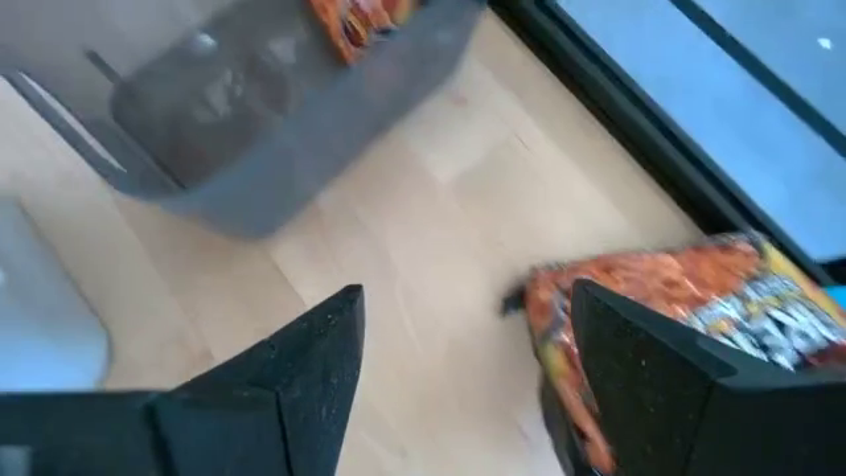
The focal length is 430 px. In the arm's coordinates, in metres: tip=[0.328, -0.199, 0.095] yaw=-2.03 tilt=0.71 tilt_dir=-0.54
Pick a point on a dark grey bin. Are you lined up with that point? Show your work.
Dark grey bin: at (251, 187)
Where the gripper would land, going straight down: (430, 347)
Error right in the picture ≈ -0.069 m
Error up in the picture ≈ 0.050 m
Picture right, in the arm's axes = (cos(yaw), sin(yaw)) = (cos(-2.03), sin(-2.03)) = (-0.443, -0.896)
Picture up, in the arm's axes = (-sin(yaw), cos(yaw)) = (0.896, -0.443)
Move = error right × picture right + error up × picture up = -0.069 × (-0.443, -0.896) + 0.050 × (0.896, -0.443) = (0.075, 0.040) m
Goal = tip + move = (0.328, -0.199) + (0.075, 0.040) = (0.403, -0.159) m
Length of the move = √(0.075² + 0.040²) = 0.085 m
Lined up (within 0.02 m)? 0.085 ≥ 0.02, so no
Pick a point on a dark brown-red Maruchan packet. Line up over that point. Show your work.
Dark brown-red Maruchan packet: at (723, 284)
Where the gripper would land, going straight down: (430, 347)
Error right in the picture ≈ 0.117 m
Error up in the picture ≈ 0.021 m
Picture right, in the arm's axes = (cos(yaw), sin(yaw)) = (cos(-2.03), sin(-2.03)) = (-0.443, -0.896)
Picture up, in the arm's axes = (-sin(yaw), cos(yaw)) = (0.896, -0.443)
Move = error right × picture right + error up × picture up = 0.117 × (-0.443, -0.896) + 0.021 × (0.896, -0.443) = (-0.033, -0.114) m
Goal = tip + move = (0.328, -0.199) + (-0.033, -0.114) = (0.295, -0.313) m
Length of the move = √((-0.033)² + (-0.114)²) = 0.119 m
Lined up to begin with (within 0.02 m)? 0.119 ≥ 0.02, so no
